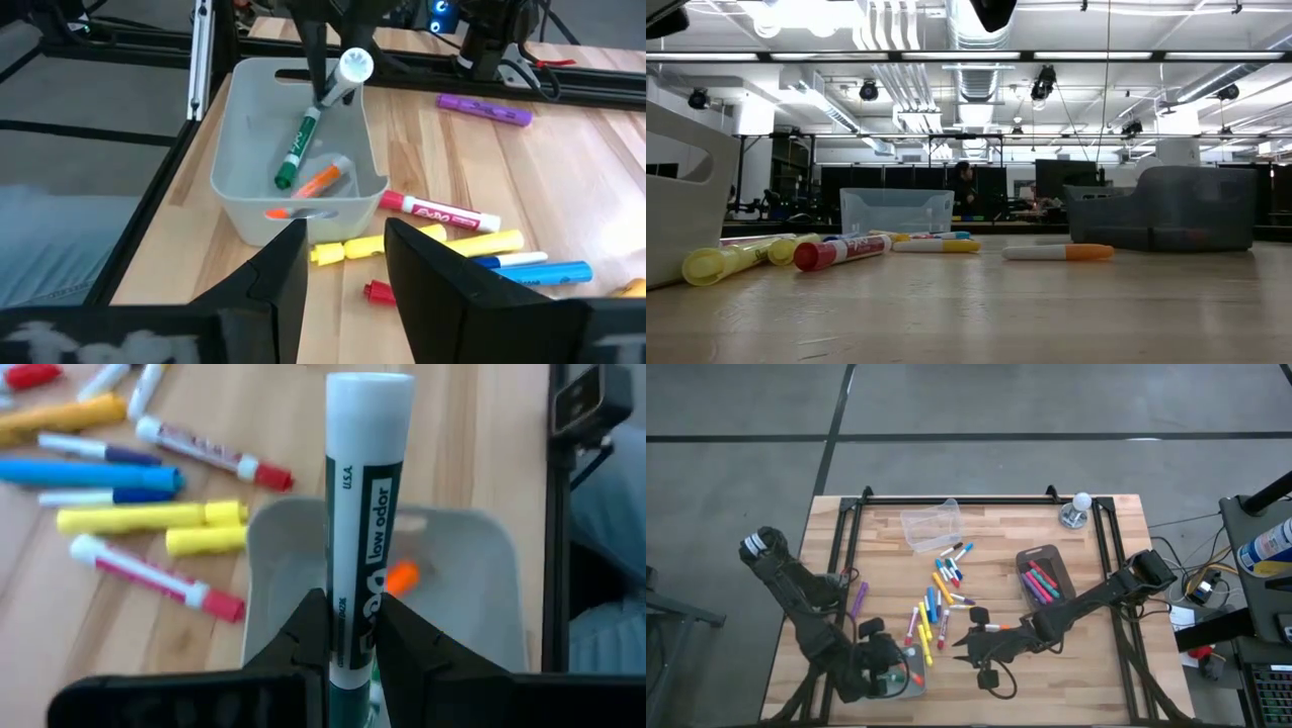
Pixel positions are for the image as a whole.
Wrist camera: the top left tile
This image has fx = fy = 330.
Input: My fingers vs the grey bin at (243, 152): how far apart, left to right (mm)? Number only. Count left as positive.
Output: 94
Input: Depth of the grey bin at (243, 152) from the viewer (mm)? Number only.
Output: 358
